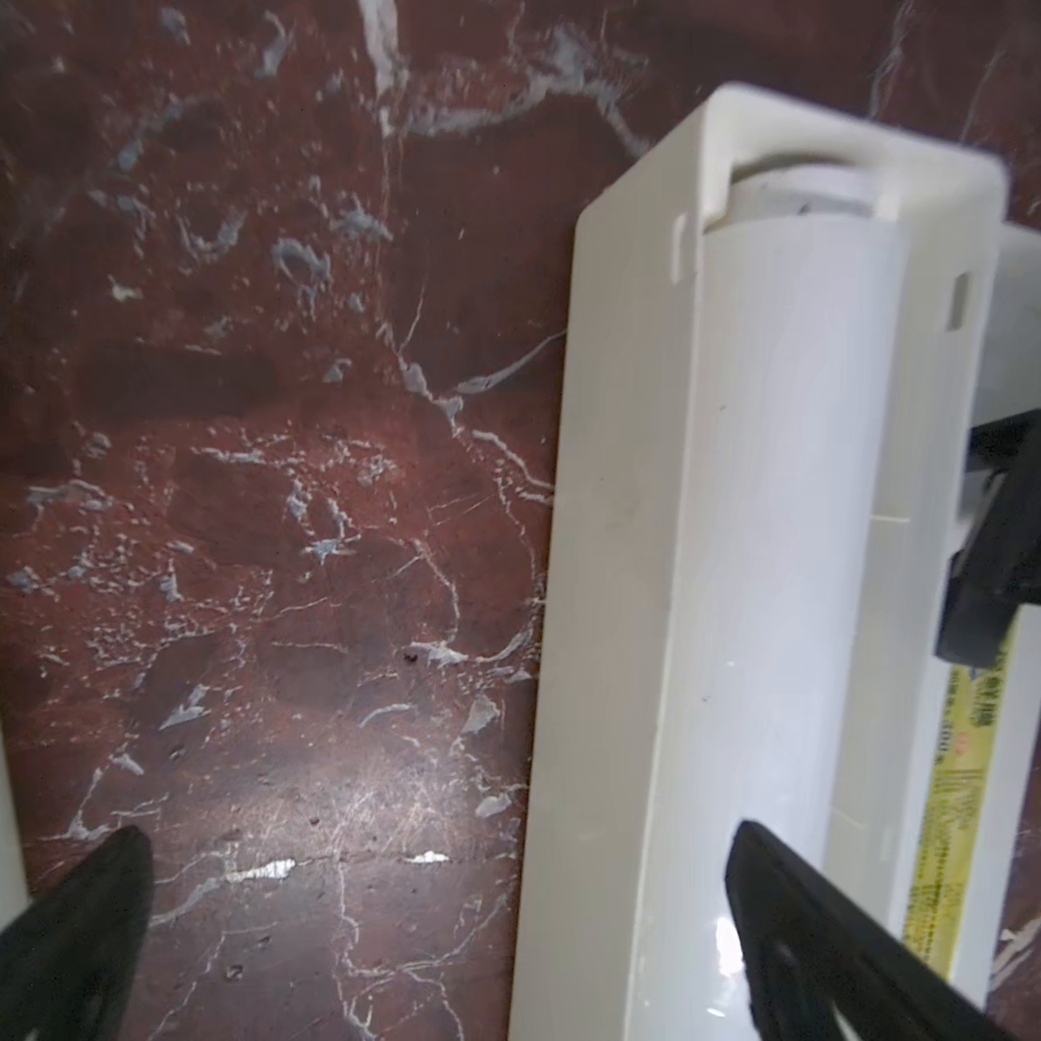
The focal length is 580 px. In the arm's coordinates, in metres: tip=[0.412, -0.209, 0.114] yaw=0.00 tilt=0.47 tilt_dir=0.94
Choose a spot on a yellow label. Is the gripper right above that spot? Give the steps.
Yellow label: at (962, 796)
Spot straight below the gripper: (352, 661)
Error right in the picture ≈ 0.221 m
Error up in the picture ≈ -0.060 m
Picture right, in the arm's axes = (cos(yaw), sin(yaw)) = (cos(0.00), sin(0.00)) = (1.000, 0.000)
Picture up, in the arm's axes = (-sin(yaw), cos(yaw)) = (0.000, 1.000)
Move = error right × picture right + error up × picture up = 0.221 × (1.000, 0.000) + (-0.060) × (0.000, 1.000) = (0.221, -0.060) m
Target = tip + move = (0.412, -0.209) + (0.221, -0.060) = (0.633, -0.269) m
Length of the move = √(0.221² + (-0.060)²) = 0.229 m
Lined up (within 0.02 m)? 0.229 ≥ 0.02, so no
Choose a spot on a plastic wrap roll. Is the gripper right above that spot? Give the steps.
Plastic wrap roll: at (800, 269)
Spot straight below the gripper: (352, 661)
Error right in the picture ≈ 0.093 m
Error up in the picture ≈ 0.099 m
Picture right, in the arm's axes = (cos(yaw), sin(yaw)) = (cos(0.00), sin(0.00)) = (1.000, 0.000)
Picture up, in the arm's axes = (-sin(yaw), cos(yaw)) = (0.000, 1.000)
Move = error right × picture right + error up × picture up = 0.093 × (1.000, 0.000) + 0.099 × (0.000, 1.000) = (0.093, 0.099) m
Target = tip + move = (0.412, -0.209) + (0.093, 0.099) = (0.505, -0.110) m
Length of the move = √(0.093² + 0.099²) = 0.136 m
Lined up (within 0.02 m)? 0.136 ≥ 0.02, so no
